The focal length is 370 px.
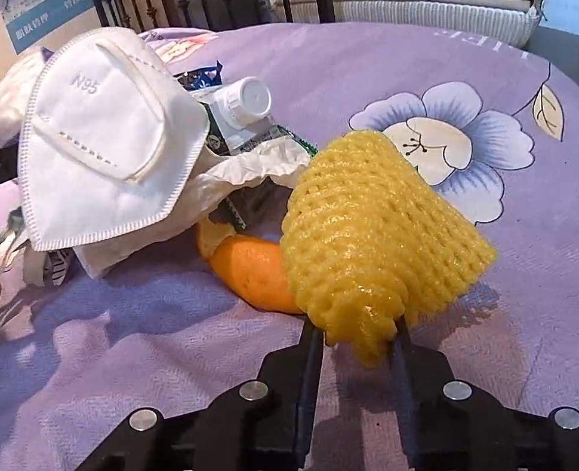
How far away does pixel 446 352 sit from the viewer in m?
0.141

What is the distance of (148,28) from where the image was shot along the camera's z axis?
1243mm

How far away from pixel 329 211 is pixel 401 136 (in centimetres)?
15.4

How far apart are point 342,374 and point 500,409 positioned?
0.092m

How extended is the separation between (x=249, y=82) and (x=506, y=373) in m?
0.203

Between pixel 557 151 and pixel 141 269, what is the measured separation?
10.89 inches

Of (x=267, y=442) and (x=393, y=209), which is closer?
(x=267, y=442)

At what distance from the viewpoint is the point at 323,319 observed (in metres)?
0.107

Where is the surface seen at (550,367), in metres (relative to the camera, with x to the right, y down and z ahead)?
(0.104, 0.055, 0.115)

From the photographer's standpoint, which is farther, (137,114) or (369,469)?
(137,114)

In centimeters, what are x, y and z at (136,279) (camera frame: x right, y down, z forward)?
(-9.3, 2.6, 20.6)

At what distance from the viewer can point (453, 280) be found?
110 millimetres

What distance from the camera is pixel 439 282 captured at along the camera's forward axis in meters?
0.110

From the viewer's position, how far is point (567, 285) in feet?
0.453

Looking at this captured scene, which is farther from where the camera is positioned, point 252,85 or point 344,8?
point 344,8

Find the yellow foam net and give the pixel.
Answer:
(378,240)

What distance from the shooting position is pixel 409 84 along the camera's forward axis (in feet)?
0.905

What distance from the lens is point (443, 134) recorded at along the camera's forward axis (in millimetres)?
231
